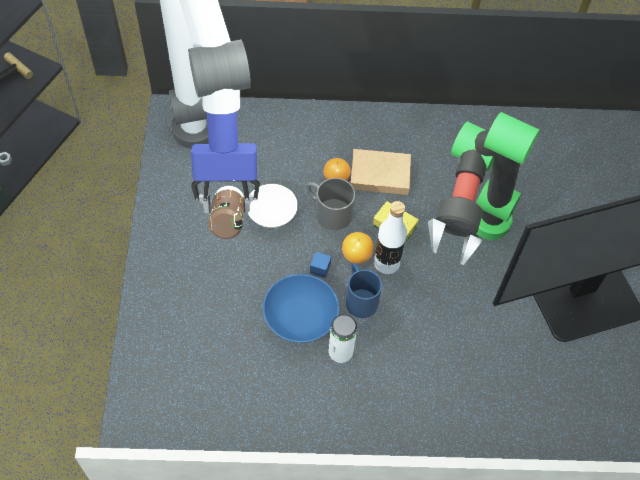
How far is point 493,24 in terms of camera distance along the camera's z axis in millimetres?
2126

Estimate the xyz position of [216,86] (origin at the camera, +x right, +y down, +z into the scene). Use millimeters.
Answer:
(-174, -258, 1500)

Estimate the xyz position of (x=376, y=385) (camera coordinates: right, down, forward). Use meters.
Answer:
(0.120, 0.308, 1.893)

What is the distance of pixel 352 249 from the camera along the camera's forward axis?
6.551 ft

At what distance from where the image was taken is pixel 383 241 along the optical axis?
6.327 ft

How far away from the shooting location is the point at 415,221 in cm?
206.8

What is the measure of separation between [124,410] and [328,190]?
678 millimetres

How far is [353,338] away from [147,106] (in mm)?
1567

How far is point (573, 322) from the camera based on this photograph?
6.479 feet

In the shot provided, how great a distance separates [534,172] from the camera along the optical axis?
86.45 inches

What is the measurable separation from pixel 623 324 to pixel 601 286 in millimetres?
99

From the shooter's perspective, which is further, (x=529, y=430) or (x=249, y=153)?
(x=529, y=430)

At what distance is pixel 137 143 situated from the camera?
300.0 centimetres

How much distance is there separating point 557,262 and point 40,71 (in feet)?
5.79

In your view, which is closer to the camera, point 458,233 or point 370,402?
point 458,233

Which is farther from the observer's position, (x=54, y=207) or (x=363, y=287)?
(x=54, y=207)

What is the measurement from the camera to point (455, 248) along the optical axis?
2.08 metres
